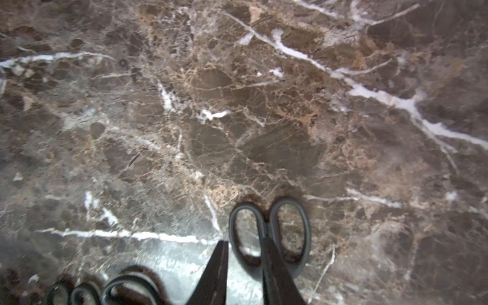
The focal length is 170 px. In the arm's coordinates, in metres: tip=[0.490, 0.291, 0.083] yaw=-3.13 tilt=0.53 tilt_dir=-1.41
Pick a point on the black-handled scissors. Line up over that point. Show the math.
Black-handled scissors: at (268, 227)
Where the gripper would land: (249, 215)
Error right in the image ≈ 0.017 m
Error up in the image ≈ -0.006 m
Image right, in the arm's axes = (cos(yaw), sin(yaw)) = (cos(-3.13), sin(-3.13)) = (-1.000, -0.012)
Image up, in the arm's axes = (-sin(yaw), cos(yaw)) = (0.012, -1.000)
Move = error right · image right + error up · image up = 0.017 · (-1.000, -0.012) + (-0.006) · (0.012, -1.000) = (-0.017, 0.006) m
Target = tip + move = (0.490, 0.291) + (-0.017, 0.006) = (0.473, 0.297) m
Length of the move = √((-0.017)² + 0.006²) = 0.018 m
Already lined up (within 0.02 m)? 0.018 < 0.02, so yes
